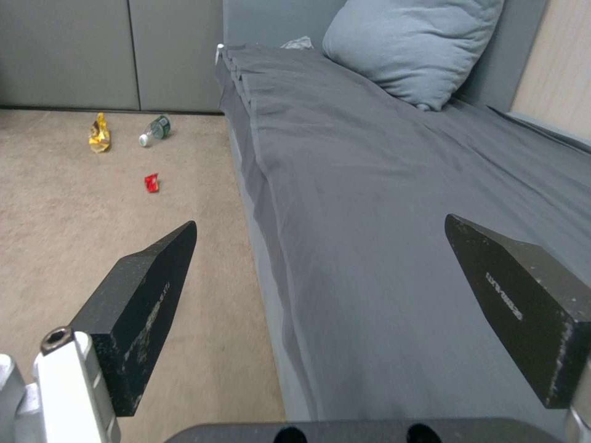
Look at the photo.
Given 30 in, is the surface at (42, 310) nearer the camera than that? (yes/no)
yes
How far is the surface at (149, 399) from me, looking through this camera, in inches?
19 in
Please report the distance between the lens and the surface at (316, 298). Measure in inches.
11 in
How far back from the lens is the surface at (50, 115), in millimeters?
1178 mm
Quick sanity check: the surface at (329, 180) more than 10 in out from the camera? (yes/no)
yes
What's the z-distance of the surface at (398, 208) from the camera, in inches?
14 in
